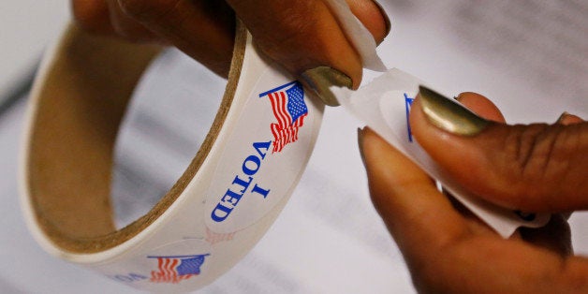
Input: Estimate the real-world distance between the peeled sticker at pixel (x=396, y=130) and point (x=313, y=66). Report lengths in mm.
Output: 28 millimeters
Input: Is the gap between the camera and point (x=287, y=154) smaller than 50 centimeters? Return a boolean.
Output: True
